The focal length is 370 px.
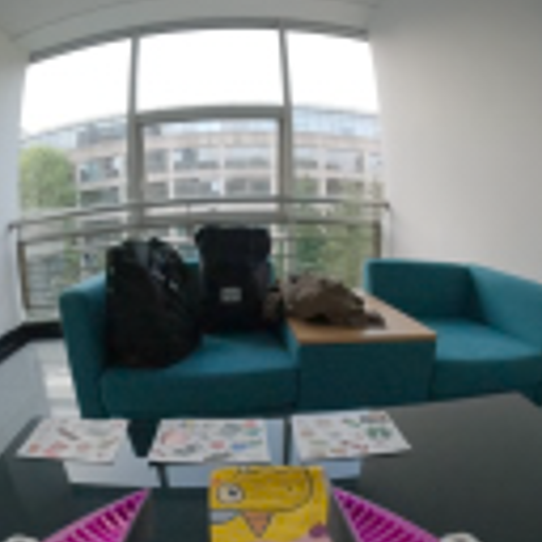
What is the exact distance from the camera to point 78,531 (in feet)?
0.280

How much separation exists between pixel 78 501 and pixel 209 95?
320.2cm

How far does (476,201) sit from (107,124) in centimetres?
290.2

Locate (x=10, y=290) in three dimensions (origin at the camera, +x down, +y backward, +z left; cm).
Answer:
(5.1, -264.0, 223.1)

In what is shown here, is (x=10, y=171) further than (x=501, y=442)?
Yes

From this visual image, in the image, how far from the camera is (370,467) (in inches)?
21.02

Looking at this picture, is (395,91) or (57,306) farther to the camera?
(57,306)

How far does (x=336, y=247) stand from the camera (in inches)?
124.00

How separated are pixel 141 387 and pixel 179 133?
258.7 centimetres

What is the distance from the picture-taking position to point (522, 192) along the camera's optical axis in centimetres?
139.2

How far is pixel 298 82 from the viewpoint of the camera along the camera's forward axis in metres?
3.009

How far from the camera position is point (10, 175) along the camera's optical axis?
8.668 feet

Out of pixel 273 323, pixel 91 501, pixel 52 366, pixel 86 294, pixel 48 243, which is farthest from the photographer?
pixel 48 243

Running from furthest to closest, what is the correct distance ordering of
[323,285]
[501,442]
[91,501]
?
1. [323,285]
2. [501,442]
3. [91,501]

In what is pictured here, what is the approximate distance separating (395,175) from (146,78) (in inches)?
90.21

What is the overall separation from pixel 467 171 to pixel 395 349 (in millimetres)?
1359

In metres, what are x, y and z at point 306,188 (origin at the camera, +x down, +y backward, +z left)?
(-0.717, -3.123, -0.313)

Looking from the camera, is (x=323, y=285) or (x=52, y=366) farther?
(x=52, y=366)

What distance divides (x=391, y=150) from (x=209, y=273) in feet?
7.084

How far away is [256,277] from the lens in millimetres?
1450

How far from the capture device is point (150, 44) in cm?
285.5

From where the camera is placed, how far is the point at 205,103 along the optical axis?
2982 millimetres

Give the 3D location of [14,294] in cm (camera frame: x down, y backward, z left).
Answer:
(9.3, -269.8, 222.9)
